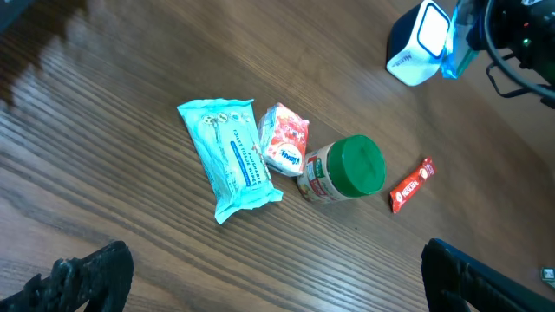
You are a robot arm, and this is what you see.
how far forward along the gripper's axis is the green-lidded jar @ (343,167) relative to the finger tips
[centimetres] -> 17.9
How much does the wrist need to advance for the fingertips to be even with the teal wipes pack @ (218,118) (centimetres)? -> 20.2
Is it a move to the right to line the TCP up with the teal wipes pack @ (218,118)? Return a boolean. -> False
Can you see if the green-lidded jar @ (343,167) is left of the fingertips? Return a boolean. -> False
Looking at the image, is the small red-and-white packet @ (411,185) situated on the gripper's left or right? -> right
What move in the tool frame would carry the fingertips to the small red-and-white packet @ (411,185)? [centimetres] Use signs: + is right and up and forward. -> (21.5, -16.7, 31.6)
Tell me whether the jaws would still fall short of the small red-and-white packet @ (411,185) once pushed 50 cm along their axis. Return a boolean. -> False
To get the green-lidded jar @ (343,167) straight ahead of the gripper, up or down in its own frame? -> down
